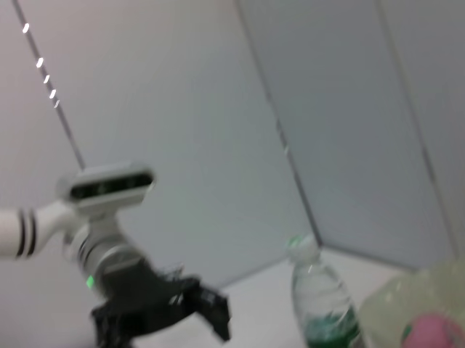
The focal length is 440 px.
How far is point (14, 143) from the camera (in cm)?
77.6
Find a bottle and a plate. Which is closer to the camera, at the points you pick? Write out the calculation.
Bottle: pixel (319, 305), depth: about 42.9 cm
Plate: pixel (399, 305), depth: about 55.2 cm
Comparison: 42.9 < 55.2
Answer: bottle
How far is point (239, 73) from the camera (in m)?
0.93
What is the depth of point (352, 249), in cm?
86.9
